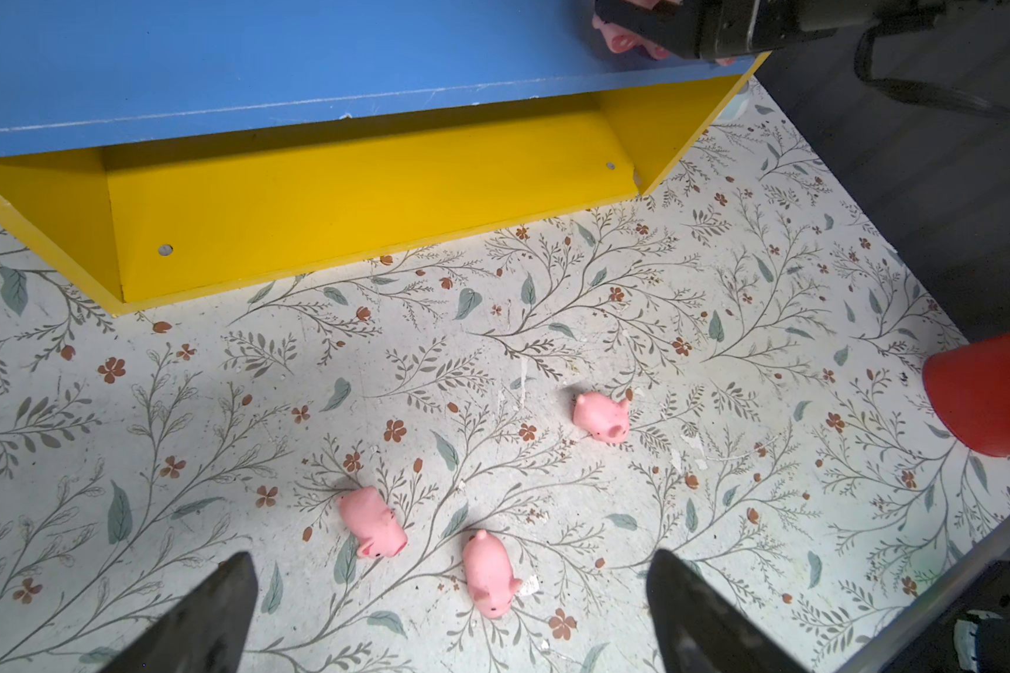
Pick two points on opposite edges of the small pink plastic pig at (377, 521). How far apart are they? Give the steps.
Real span ≈ 2.7 cm
Edge pixels: (352, 533), (393, 515)
Apparent span = √((393 − 352)² + (533 − 515)²) = 45 px
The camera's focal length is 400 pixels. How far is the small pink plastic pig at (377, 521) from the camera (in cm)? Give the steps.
Distance = focal length × real span ÷ apparent span = 400 × 2.7 ÷ 45 = 24.0 cm
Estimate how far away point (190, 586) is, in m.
0.24
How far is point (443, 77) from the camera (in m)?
0.23
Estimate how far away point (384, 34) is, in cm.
23.1
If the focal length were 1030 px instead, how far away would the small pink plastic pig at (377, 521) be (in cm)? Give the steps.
Distance = focal length × real span ÷ apparent span = 1030 × 2.7 ÷ 45 = 61.8 cm
